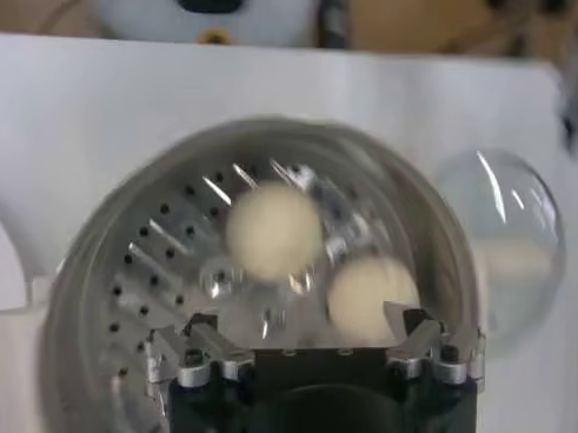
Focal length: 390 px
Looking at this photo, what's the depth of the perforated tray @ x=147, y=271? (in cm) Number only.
29.5

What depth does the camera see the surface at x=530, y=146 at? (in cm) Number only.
57.6

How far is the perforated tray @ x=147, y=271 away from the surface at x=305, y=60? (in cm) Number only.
31.7

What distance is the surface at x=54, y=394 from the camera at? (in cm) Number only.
23.0

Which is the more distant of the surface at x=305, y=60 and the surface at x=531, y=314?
surface at x=531, y=314

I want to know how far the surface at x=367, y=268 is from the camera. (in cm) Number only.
31.6

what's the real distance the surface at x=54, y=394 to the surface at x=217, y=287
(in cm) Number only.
12.6

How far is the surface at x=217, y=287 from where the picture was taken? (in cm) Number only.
31.0

